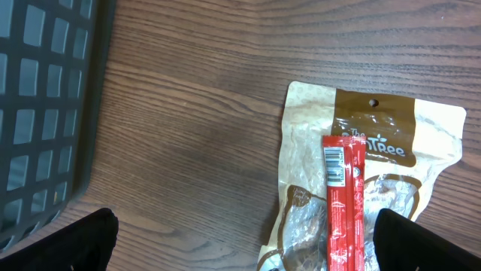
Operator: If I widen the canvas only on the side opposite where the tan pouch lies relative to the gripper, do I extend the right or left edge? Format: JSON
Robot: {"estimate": "left"}
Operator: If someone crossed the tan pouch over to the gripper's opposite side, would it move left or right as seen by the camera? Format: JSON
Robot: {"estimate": "left"}
